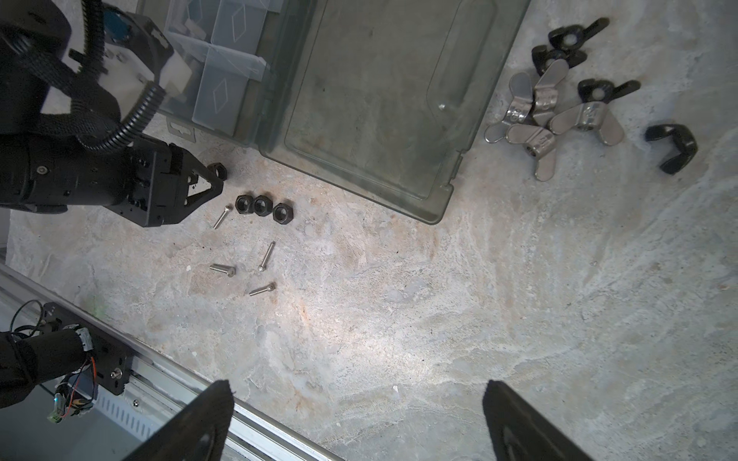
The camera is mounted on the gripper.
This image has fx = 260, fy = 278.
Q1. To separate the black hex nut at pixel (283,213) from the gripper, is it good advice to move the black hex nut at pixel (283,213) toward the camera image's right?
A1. no

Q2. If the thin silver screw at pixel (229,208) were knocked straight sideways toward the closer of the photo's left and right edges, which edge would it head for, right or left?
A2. left

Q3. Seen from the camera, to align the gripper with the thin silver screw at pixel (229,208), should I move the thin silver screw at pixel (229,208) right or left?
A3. right

